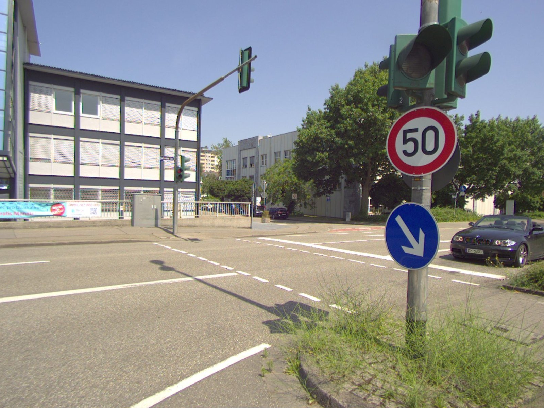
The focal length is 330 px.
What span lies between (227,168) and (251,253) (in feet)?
223

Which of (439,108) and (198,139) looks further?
(198,139)

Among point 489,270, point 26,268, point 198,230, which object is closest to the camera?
point 26,268

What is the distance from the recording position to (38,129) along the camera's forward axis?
23533mm

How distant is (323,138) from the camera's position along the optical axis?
31.2m

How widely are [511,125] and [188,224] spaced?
47714 mm

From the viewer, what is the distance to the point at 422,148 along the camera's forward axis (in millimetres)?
3013

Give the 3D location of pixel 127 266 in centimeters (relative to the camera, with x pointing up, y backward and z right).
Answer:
(-136, -748, -330)

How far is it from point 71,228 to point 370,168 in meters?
29.8

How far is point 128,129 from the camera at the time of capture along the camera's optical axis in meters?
26.9

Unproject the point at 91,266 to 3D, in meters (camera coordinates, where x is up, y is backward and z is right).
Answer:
(-1.32, -7.22, -4.00)

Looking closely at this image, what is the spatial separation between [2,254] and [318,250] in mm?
8884

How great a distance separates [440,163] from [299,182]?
4409cm

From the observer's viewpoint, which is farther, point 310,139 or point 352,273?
point 310,139

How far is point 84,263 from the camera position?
24.5 ft

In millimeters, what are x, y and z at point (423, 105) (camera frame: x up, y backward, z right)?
(832, -3033, 1337)

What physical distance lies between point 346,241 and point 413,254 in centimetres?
1071

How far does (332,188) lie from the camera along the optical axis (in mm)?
48525

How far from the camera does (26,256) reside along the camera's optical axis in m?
8.20

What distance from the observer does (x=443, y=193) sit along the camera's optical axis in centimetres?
331

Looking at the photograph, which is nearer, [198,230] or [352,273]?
[352,273]

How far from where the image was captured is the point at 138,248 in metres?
10.3

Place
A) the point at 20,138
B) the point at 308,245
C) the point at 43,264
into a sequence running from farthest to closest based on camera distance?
the point at 20,138
the point at 308,245
the point at 43,264
